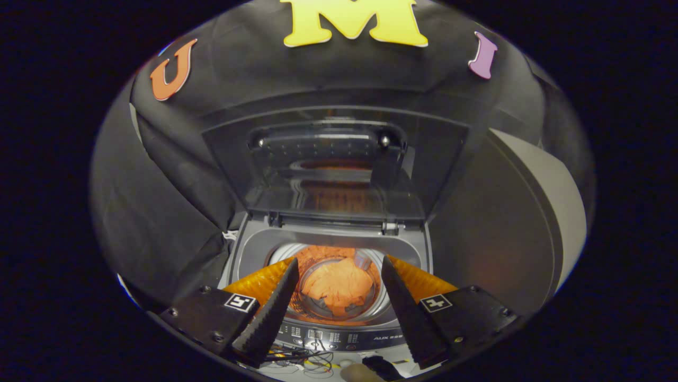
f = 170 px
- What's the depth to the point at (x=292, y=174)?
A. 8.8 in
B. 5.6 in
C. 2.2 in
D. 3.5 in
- A. 8.8 in
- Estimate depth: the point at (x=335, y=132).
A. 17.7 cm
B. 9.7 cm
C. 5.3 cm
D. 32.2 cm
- A. 17.7 cm
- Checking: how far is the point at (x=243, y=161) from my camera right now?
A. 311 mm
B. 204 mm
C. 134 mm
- B. 204 mm
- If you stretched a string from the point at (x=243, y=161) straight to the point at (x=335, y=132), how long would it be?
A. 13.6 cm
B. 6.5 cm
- A. 13.6 cm
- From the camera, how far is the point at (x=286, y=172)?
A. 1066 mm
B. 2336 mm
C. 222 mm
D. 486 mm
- C. 222 mm
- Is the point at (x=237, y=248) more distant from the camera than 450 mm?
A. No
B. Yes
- A. No
